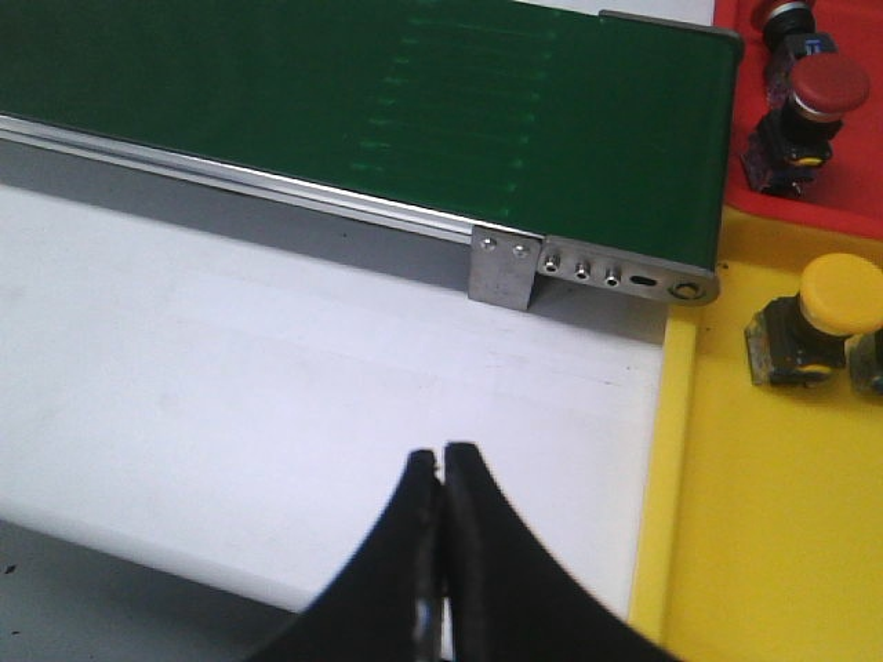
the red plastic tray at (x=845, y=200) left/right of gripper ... right
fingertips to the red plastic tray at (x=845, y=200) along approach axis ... 30.2 centimetres
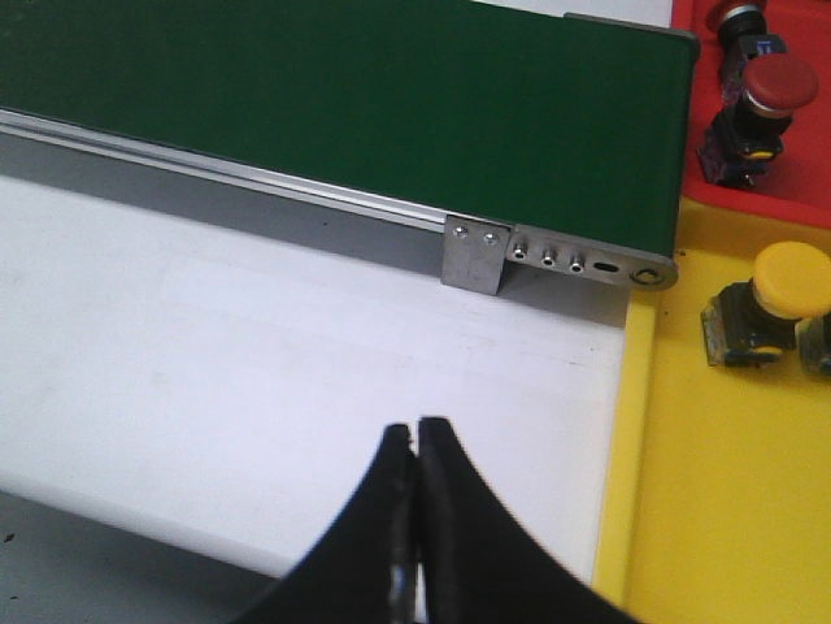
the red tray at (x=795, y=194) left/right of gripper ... right
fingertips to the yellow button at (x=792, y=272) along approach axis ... 17.6 centimetres
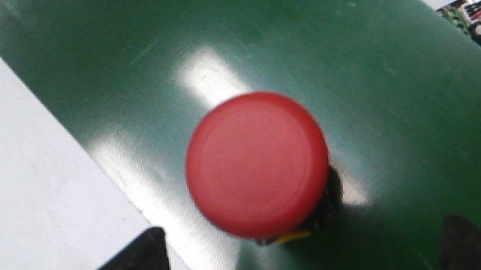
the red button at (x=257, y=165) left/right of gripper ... left
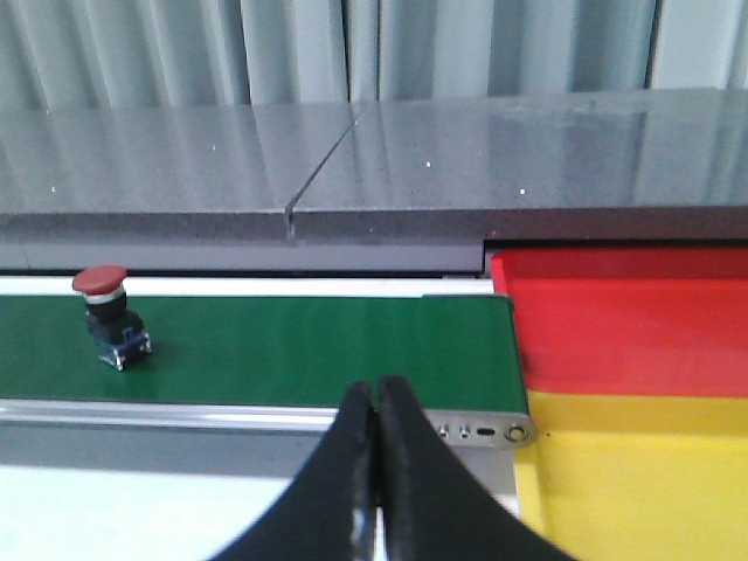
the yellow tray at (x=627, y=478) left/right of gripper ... right
